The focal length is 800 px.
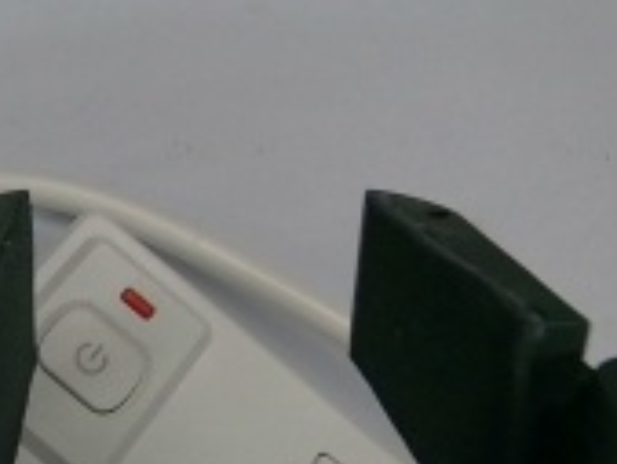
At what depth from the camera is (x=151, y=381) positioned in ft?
0.45

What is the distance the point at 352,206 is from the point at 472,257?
0.11 m

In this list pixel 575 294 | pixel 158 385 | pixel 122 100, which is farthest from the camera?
pixel 575 294

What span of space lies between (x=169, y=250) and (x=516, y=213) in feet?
0.32

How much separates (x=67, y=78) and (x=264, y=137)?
5.0 centimetres

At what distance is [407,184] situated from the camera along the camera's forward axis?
0.21 meters

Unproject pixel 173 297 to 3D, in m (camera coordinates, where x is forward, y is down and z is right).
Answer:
(0.145, 0.012, -0.025)

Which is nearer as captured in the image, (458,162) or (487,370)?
(487,370)

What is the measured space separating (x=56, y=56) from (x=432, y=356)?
12.7cm

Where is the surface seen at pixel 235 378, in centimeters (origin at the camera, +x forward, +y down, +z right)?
(14.6, 2.7, -1.4)

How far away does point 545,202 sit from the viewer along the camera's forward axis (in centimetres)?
22.8

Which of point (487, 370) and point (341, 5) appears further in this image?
point (341, 5)

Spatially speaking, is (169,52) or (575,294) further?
(575,294)

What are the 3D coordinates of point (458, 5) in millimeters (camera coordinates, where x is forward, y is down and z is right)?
(245, -66, 42)

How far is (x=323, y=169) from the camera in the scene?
0.20 meters

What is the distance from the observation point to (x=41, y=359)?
0.13 metres

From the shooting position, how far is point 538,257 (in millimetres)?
220

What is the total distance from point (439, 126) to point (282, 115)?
45mm

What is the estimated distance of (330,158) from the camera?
0.20m

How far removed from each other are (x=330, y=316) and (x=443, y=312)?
0.257 feet

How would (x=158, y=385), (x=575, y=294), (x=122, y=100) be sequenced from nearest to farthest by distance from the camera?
(x=158, y=385)
(x=122, y=100)
(x=575, y=294)

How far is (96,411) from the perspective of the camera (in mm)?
131

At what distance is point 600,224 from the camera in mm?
233
